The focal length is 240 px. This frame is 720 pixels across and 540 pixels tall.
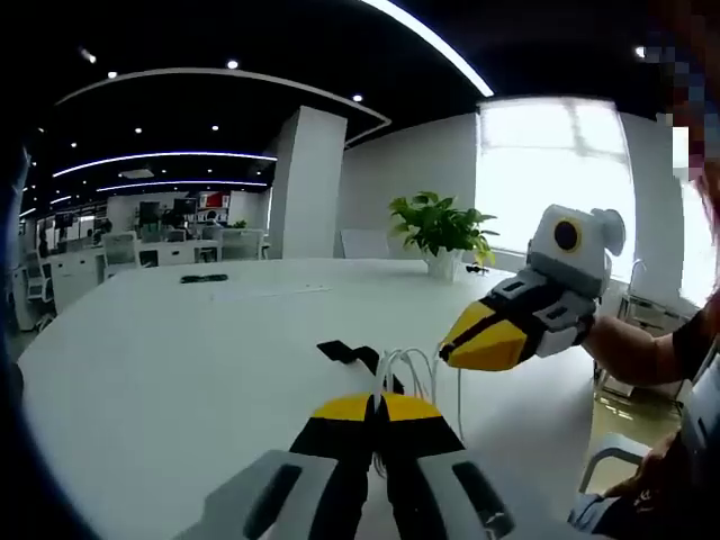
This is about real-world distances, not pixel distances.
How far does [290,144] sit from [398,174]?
152.4cm

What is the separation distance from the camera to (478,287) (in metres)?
0.818

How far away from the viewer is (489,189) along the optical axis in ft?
7.064

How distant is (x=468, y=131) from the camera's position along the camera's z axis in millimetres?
2146

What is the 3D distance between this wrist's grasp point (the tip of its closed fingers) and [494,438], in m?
0.132

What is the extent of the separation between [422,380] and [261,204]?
6084 millimetres

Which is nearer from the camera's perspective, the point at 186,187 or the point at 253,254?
the point at 253,254

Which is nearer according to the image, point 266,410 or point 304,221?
point 266,410

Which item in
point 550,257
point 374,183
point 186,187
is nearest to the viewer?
point 550,257

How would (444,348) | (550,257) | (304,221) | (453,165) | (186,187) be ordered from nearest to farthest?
(444,348), (550,257), (453,165), (304,221), (186,187)

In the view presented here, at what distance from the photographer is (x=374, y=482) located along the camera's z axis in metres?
0.113

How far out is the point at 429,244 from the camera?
35.08 inches

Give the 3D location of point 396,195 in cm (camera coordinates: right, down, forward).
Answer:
(35.5, -125.2, 311.9)

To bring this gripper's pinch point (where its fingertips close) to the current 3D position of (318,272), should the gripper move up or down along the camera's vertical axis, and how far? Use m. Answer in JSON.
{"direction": "up", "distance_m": 0.095}

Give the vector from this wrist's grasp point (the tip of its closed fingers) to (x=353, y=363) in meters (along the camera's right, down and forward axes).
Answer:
(-0.017, 0.040, 0.140)

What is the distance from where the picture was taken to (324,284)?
65.6 cm

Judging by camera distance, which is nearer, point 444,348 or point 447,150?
point 444,348

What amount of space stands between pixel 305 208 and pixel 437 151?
178.1 centimetres

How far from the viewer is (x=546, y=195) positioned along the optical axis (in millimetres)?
1680

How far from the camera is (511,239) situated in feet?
6.739

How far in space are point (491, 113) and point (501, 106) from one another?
0.164 m

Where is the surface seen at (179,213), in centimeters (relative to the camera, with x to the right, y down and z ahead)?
(-395.6, -149.6, 354.7)

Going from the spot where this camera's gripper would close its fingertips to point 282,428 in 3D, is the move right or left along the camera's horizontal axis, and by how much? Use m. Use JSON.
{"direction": "left", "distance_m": 0.066}

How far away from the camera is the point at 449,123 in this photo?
2.310m

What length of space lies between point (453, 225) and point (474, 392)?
715mm

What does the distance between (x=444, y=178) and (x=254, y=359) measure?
2821 millimetres

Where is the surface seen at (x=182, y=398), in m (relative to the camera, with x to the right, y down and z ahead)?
(-0.170, 0.102, 0.145)
